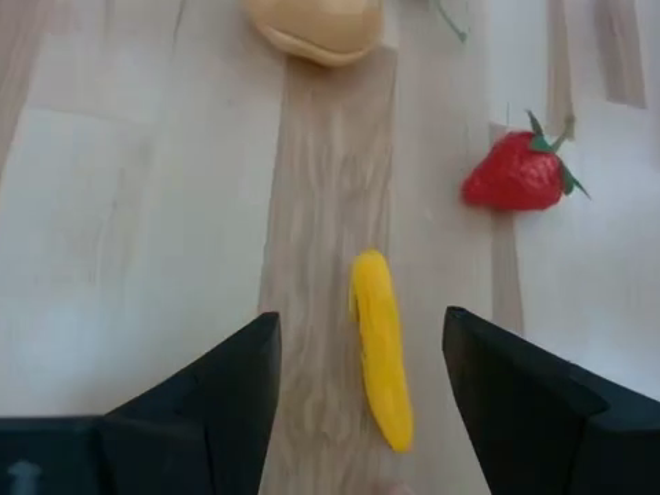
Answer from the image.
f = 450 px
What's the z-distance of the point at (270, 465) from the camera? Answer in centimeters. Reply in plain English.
In this image, the depth of the point at (270, 465) is roughly 14.1 centimeters.
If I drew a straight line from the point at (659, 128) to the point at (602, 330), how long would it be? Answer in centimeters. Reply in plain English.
The point at (659, 128) and the point at (602, 330) sit about 11.0 centimeters from each other.
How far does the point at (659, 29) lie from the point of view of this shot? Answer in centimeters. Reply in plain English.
The point at (659, 29) has a depth from the camera of 23.7 centimeters.
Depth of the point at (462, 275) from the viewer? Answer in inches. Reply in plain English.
The point at (462, 275) is at a depth of 6.9 inches.
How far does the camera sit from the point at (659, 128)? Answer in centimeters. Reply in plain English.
The estimated depth of the point at (659, 128) from the camera is 22.0 centimeters.
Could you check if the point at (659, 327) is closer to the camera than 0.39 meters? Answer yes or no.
Yes.
